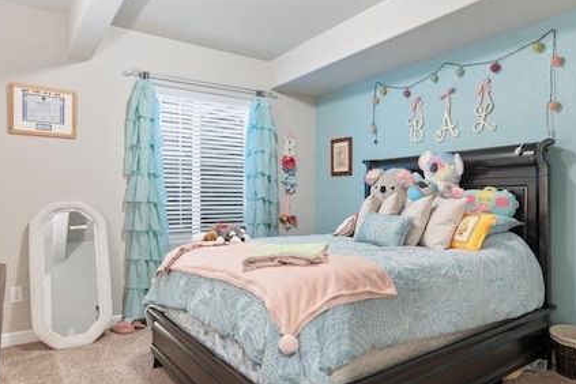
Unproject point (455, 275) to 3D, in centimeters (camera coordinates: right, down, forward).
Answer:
(88, 44, 200)

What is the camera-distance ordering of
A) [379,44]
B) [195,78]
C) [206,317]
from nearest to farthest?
1. [206,317]
2. [379,44]
3. [195,78]

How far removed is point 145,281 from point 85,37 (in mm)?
2003

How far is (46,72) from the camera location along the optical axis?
3.29 metres

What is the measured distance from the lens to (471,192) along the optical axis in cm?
284

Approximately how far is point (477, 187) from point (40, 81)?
3.54m

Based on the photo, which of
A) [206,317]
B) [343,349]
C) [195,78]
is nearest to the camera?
[343,349]

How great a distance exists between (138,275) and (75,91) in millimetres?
1636

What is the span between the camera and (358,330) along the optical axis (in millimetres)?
1571

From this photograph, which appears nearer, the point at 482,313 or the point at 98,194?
the point at 482,313

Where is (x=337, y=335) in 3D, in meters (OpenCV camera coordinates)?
(0.19, 0.56, 1.51)

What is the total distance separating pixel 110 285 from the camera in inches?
136

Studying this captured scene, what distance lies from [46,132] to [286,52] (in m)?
2.30

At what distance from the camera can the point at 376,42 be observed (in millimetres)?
3032

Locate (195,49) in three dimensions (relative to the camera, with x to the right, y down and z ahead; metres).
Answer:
(-0.90, -1.39, 3.93)

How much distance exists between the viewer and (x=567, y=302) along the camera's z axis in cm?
249

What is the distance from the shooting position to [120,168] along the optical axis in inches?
140

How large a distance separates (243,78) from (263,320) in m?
3.20

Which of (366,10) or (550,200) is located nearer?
(550,200)

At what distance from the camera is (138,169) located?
11.6 ft

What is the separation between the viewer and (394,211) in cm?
288

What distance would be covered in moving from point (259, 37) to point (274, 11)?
552 millimetres

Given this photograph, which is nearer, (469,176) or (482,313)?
(482,313)
